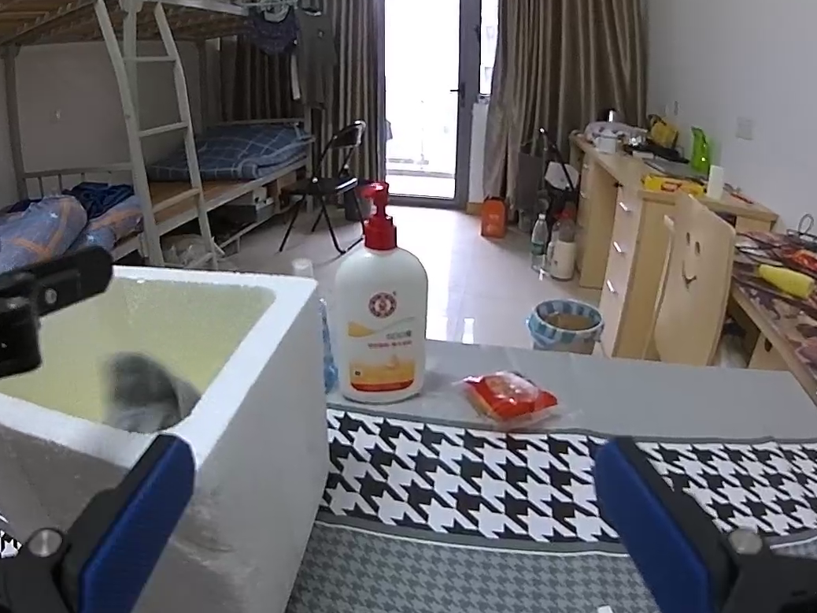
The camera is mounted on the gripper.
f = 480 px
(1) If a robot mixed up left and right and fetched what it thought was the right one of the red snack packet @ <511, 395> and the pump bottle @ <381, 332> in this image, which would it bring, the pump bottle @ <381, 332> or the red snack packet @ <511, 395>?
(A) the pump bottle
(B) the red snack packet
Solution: (A) the pump bottle
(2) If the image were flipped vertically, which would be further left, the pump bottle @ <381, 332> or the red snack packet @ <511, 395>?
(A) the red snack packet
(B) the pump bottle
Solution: (B) the pump bottle
